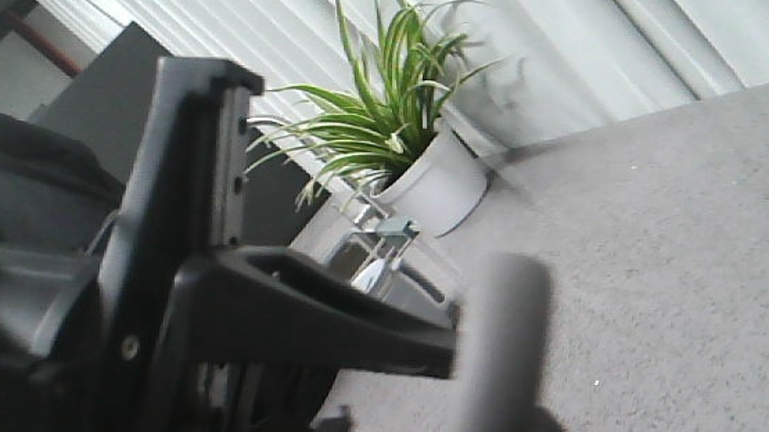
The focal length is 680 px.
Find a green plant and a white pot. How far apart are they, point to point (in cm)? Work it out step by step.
Green plant: at (369, 133), depth ≈ 105.9 cm
White pot: at (444, 187), depth ≈ 109.3 cm
Offset in the image plane ≈ 14.2 cm
Depth offset = 109.3 - 105.9 = 3.4 cm
Distance = √(offset in the image plane² + depth offset²) = √(14.2² + 3.4²) = 14.6 cm
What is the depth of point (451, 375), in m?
0.148
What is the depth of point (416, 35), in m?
0.991
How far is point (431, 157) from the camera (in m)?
1.064
